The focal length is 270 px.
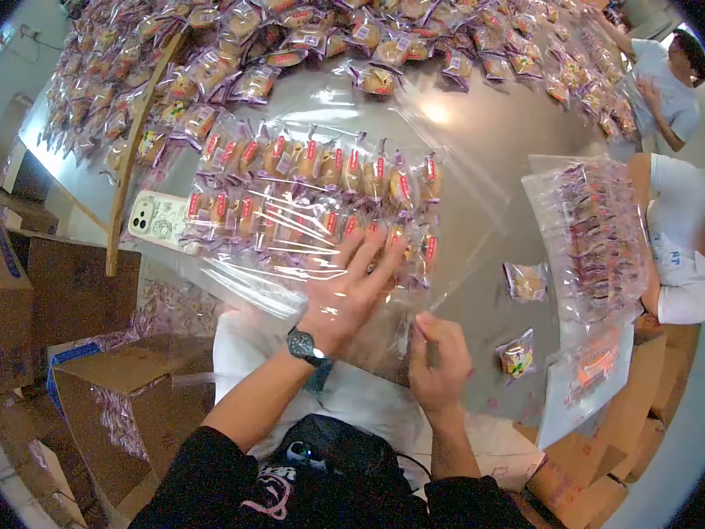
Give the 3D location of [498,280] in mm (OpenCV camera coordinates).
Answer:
(249, 27, 414)

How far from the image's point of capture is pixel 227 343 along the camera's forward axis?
0.47 meters

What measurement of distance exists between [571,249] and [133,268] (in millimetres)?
1500

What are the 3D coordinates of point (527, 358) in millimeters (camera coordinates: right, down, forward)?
(285, 153, 355)

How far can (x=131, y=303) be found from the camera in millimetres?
899

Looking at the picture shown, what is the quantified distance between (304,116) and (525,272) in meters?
0.43

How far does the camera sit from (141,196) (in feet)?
1.14

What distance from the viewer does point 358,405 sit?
1.495 ft

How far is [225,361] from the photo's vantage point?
0.46 metres

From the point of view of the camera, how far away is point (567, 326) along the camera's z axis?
0.40 m

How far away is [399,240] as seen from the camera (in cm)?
32.4

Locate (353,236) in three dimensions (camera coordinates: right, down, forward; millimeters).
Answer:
(2, -34, 330)

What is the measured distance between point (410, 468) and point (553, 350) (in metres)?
0.36

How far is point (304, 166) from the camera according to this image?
0.33 meters

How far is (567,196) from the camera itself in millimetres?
423
